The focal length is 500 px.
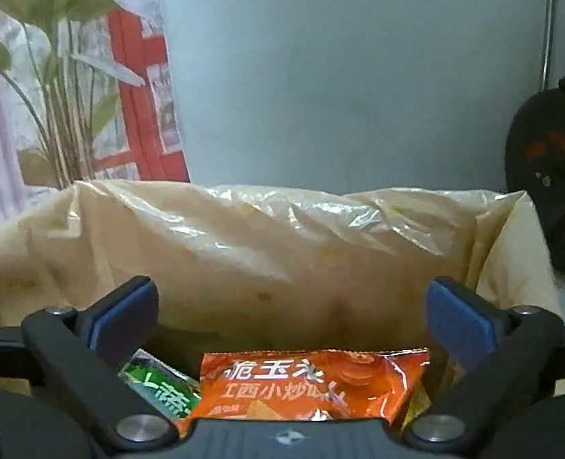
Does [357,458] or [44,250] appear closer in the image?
[357,458]

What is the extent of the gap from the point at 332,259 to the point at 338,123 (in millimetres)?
962

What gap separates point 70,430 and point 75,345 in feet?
0.085

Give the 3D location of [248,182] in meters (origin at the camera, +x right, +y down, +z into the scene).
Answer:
(-0.080, -0.111, 1.180)

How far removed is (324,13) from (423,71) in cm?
31.9

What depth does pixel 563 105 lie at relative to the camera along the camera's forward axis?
105.9cm

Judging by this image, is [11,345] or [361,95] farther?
[361,95]

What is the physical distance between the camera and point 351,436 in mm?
59

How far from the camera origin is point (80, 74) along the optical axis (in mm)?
630

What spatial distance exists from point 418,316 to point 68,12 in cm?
57.9

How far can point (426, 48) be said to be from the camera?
3.936 ft

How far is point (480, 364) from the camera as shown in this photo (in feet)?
0.245

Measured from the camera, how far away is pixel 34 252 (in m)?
0.292

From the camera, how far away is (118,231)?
334 mm

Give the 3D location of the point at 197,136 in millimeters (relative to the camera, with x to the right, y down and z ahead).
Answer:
(-189, -202, 1089)

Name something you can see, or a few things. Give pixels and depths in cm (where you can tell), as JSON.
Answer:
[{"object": "green snack packet", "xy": [159, 389]}, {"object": "orange snack packet", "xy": [316, 386]}, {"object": "tan plastic bag", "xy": [280, 246], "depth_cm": 29.3}]

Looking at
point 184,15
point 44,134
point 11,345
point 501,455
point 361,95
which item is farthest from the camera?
point 361,95

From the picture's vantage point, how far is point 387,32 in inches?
45.29
